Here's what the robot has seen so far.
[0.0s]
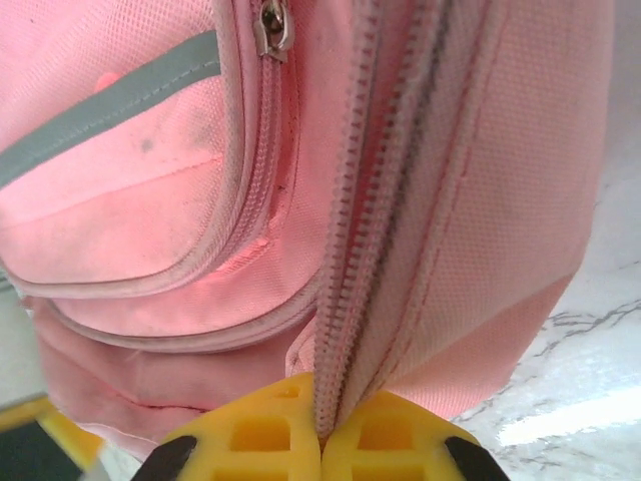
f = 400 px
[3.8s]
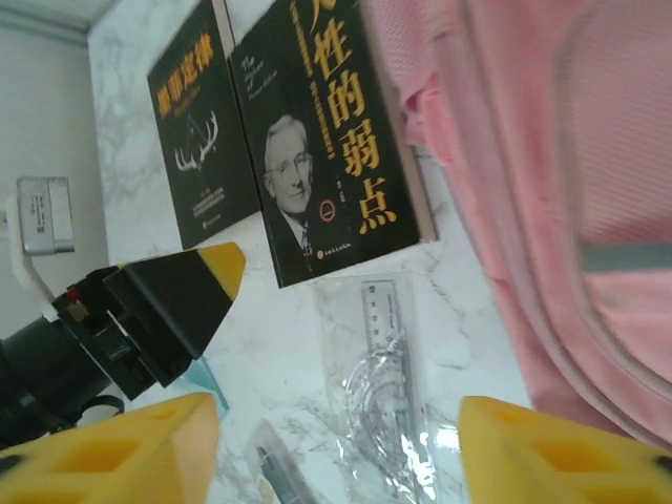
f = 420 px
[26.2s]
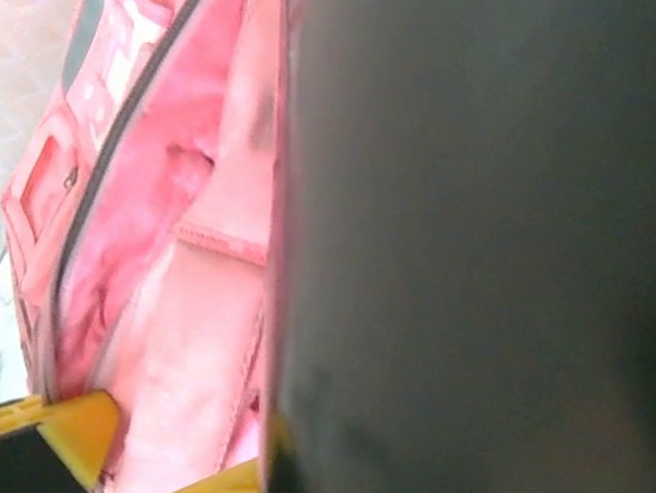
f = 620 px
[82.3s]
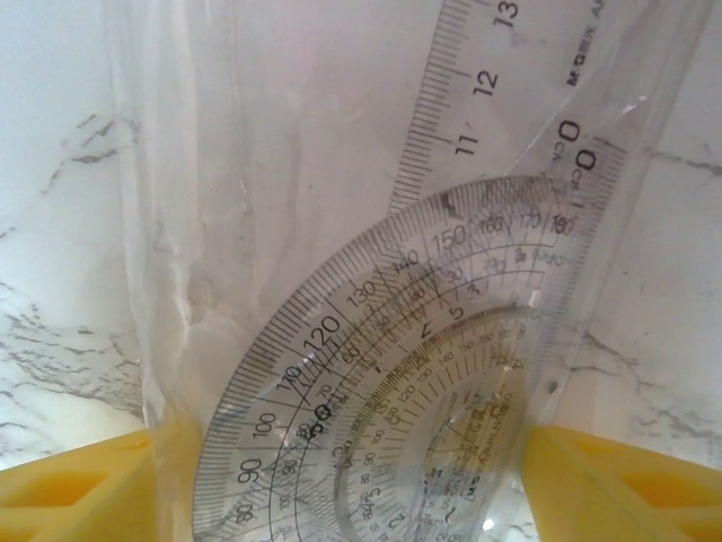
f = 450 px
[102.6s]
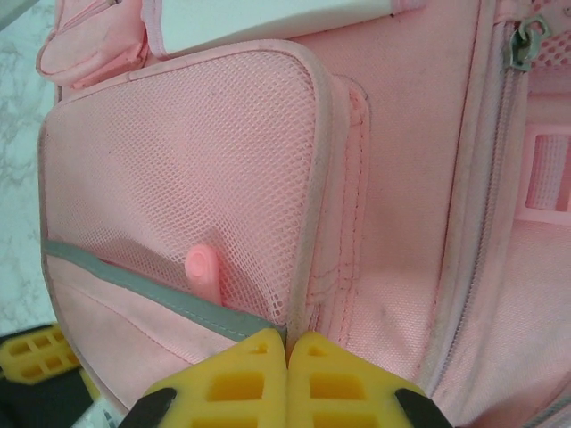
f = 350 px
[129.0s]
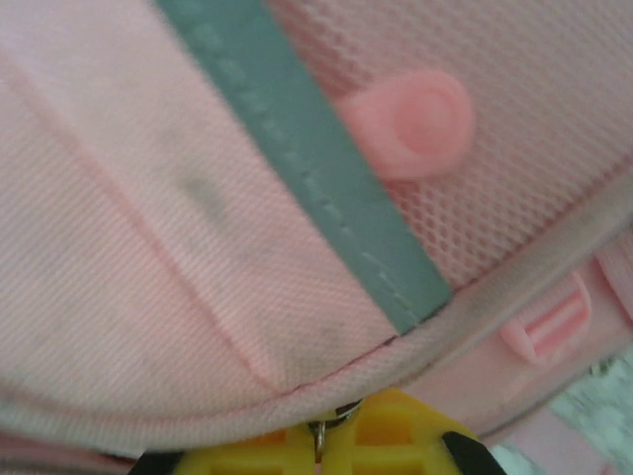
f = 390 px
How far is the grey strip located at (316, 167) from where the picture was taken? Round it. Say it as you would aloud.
Six centimetres
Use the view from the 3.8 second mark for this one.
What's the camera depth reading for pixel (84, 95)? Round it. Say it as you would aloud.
Sixty-six centimetres
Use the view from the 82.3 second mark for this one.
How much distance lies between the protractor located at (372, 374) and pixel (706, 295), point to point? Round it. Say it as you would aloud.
Six centimetres
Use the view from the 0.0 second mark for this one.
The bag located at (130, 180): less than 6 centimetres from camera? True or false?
False
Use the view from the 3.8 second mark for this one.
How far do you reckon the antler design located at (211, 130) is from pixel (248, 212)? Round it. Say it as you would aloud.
Nine centimetres
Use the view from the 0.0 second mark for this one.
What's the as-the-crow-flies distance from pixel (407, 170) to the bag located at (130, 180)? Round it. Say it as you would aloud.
Ten centimetres
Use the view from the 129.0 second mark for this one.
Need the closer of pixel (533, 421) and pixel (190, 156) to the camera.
Pixel (190, 156)
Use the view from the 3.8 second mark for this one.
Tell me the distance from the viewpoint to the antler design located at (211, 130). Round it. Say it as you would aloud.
Thirty-eight centimetres
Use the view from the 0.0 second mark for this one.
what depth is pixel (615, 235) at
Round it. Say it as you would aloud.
Eleven centimetres
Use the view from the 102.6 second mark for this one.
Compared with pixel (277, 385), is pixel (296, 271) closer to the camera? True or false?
False
